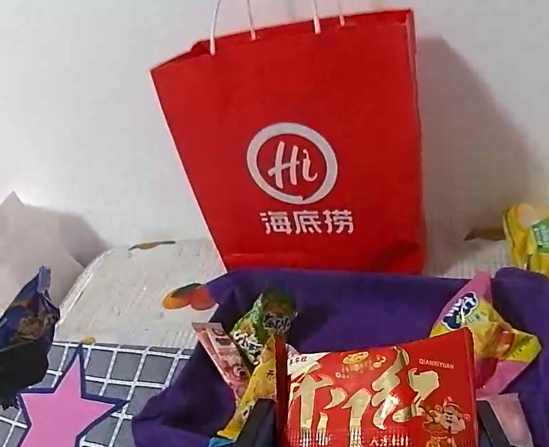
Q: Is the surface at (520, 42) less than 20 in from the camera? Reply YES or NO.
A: YES
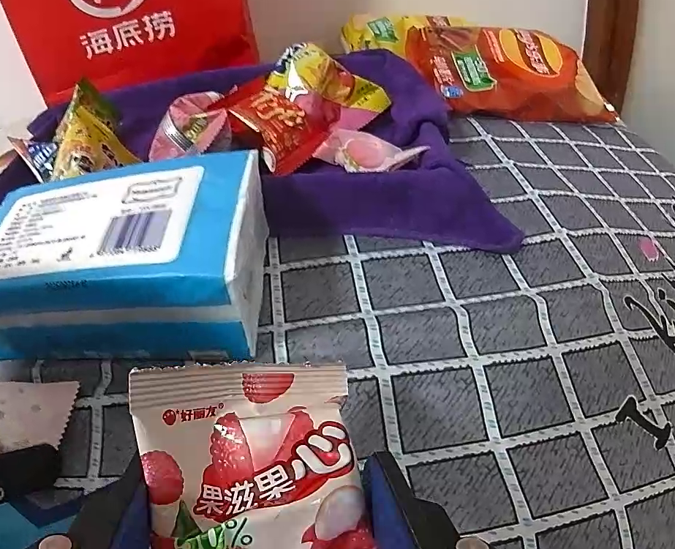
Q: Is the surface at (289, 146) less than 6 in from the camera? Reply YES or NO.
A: NO
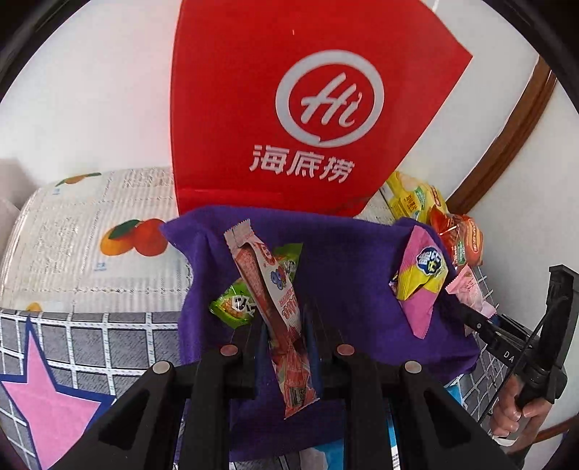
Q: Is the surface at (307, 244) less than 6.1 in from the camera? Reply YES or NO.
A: NO
